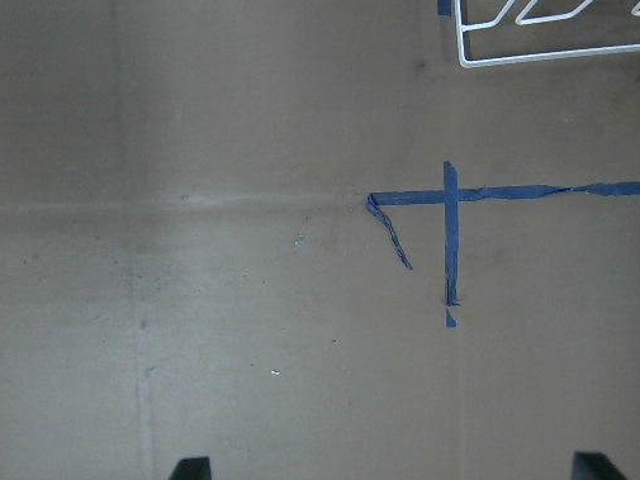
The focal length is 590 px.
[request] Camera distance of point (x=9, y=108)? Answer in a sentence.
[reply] Measured from the camera, point (x=9, y=108) is 0.473 meters away.
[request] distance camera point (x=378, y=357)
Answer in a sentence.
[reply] Relative to the camera, point (x=378, y=357) sits at a depth of 0.459 meters.
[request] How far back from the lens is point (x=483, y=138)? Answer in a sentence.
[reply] From where the picture was taken, point (x=483, y=138) is about 0.444 meters away.
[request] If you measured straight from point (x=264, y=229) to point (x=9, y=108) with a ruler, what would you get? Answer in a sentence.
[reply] As the crow flies, point (x=264, y=229) to point (x=9, y=108) is 0.221 meters.
